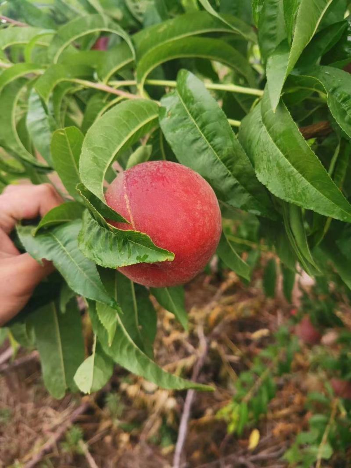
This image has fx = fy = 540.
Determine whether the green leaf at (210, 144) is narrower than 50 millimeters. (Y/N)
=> Y
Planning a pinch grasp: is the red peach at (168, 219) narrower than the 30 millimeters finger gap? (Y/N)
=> N
